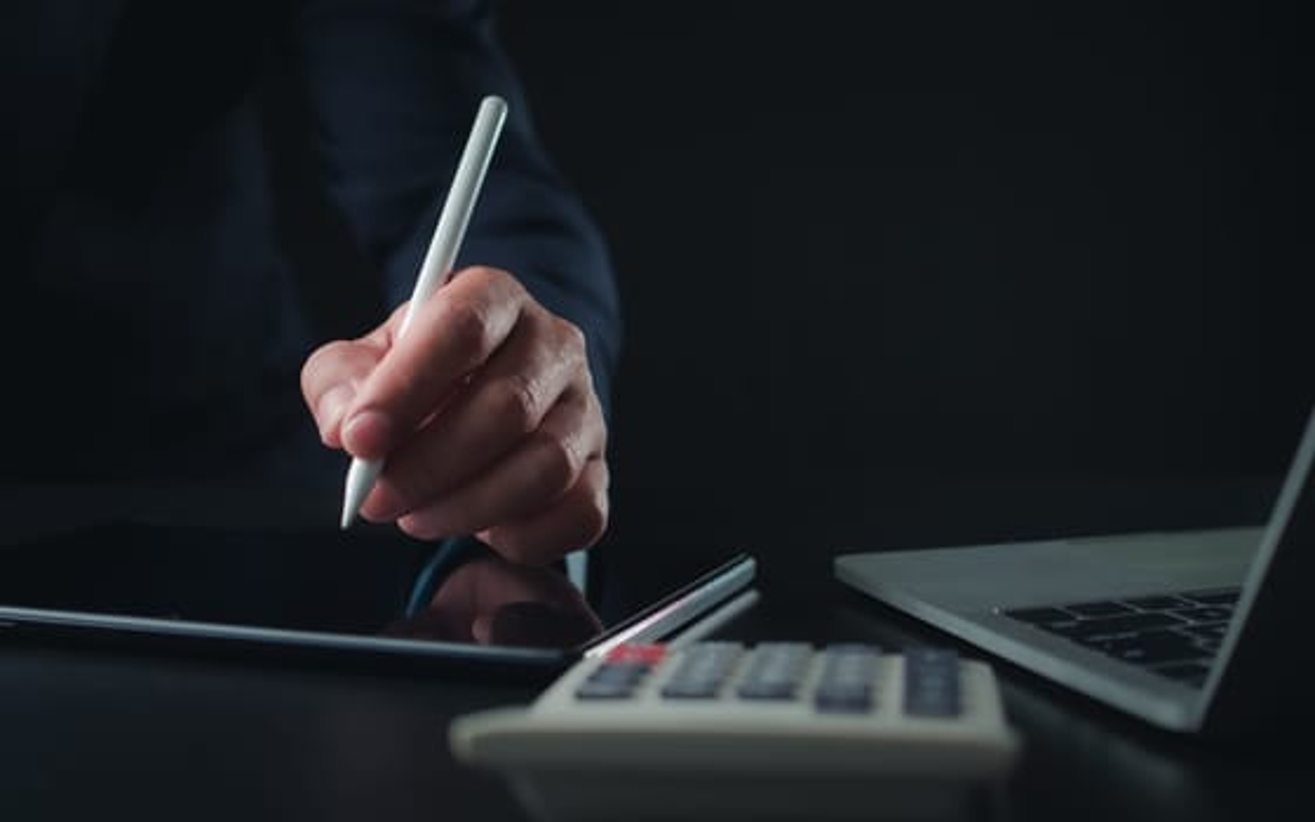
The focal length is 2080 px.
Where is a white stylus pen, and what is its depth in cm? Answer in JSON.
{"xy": [437, 261], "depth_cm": 70.7}
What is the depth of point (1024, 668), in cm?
59.6
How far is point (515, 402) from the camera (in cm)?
70.5
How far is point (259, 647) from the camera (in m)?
0.60
